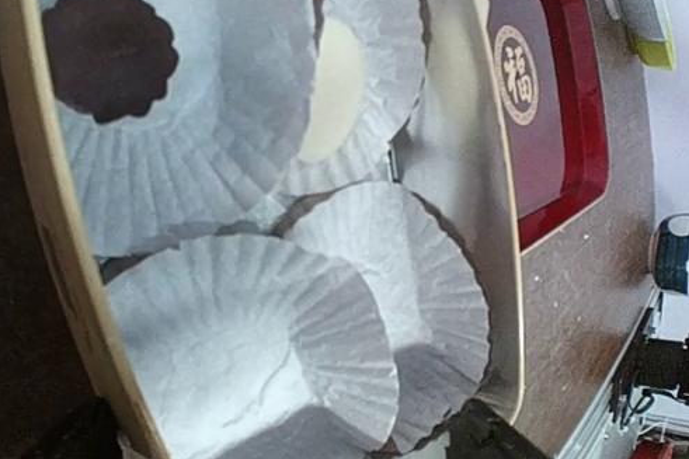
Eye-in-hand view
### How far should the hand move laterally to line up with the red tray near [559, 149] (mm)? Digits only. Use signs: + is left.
-178

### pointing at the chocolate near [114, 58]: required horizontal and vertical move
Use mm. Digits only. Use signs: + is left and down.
[39, -72]

